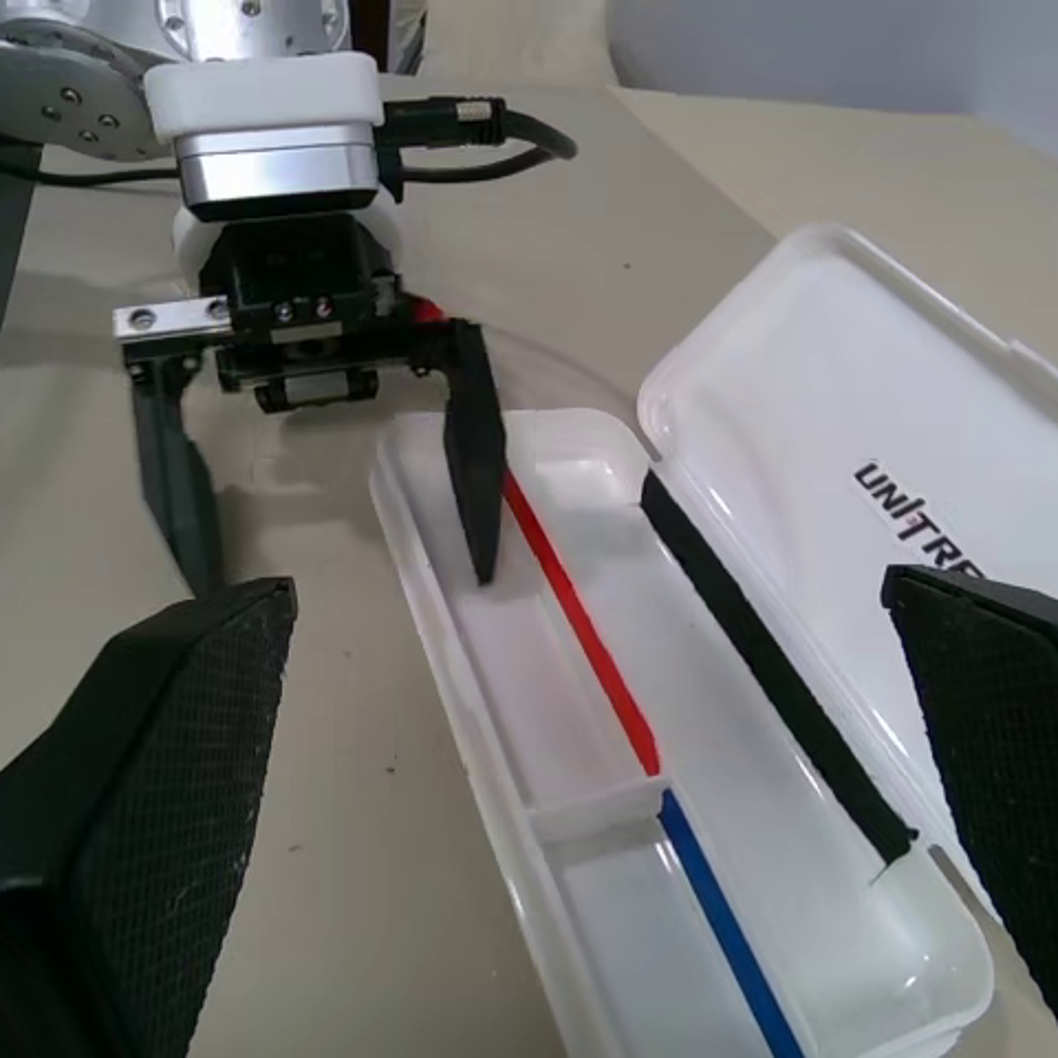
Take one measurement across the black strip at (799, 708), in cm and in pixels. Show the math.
Physical size ~ 13.1 cm
Edge pixels: (643, 491), (905, 854)
Size in the image = sqrt((905 - 643)**2 + (854 - 491)**2) = 448 px
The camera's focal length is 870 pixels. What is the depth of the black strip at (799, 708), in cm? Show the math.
Depth = focal length * physical size / size in the image = 870 * 13.1 / 448 = 25.4 cm
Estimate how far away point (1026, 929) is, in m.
0.08
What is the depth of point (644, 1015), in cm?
17.0
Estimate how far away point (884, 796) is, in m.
0.21
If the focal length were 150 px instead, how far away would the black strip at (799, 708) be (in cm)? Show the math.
Depth = focal length * physical size / size in the image = 150 * 13.1 / 448 = 4.4 cm
